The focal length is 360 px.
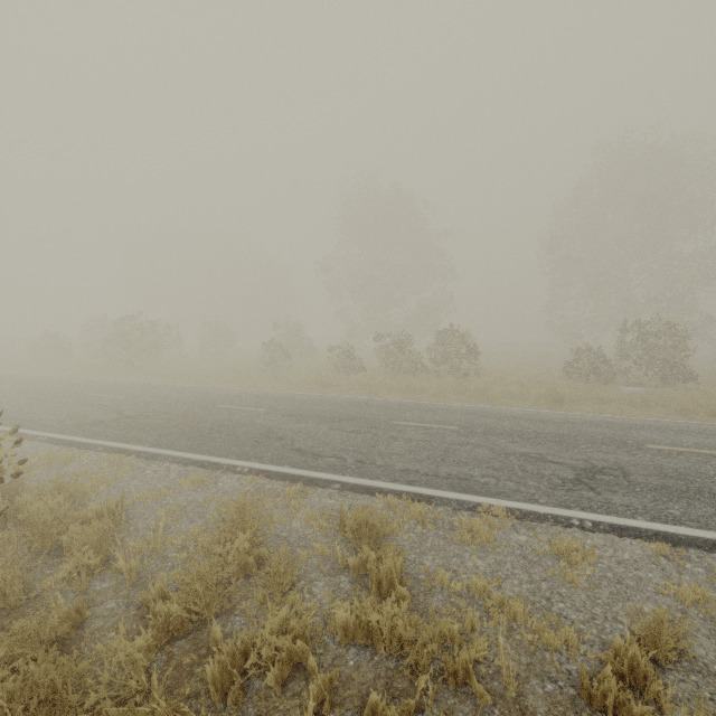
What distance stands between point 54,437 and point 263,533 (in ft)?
23.6

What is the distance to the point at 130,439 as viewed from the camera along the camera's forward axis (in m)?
8.62

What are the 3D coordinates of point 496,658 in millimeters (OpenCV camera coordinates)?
(1228, 2670, 3182)

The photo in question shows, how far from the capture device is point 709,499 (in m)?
5.69

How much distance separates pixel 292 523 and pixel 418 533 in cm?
186

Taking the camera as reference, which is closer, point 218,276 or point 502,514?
point 502,514

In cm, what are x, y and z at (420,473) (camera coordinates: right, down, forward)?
(116, 216, 667)

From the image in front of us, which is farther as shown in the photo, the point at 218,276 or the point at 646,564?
the point at 218,276

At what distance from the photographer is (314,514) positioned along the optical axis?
5.30 m

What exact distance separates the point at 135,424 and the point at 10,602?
6.40m

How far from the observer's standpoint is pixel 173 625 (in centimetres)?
334

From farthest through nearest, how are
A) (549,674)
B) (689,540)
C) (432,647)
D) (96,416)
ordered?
1. (96,416)
2. (689,540)
3. (549,674)
4. (432,647)

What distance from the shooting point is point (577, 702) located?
2816mm

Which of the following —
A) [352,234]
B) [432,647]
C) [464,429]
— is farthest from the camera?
[352,234]

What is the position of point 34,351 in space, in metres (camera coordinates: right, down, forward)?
(-22.72, -0.43, 25.11)

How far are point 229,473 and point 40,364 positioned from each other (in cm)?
2510

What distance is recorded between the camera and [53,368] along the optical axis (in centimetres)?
2244

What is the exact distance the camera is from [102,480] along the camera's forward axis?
22.1 ft

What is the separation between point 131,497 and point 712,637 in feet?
25.3

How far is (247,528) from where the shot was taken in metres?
4.61

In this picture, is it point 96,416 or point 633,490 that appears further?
point 96,416

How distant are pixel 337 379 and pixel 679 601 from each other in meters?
14.9
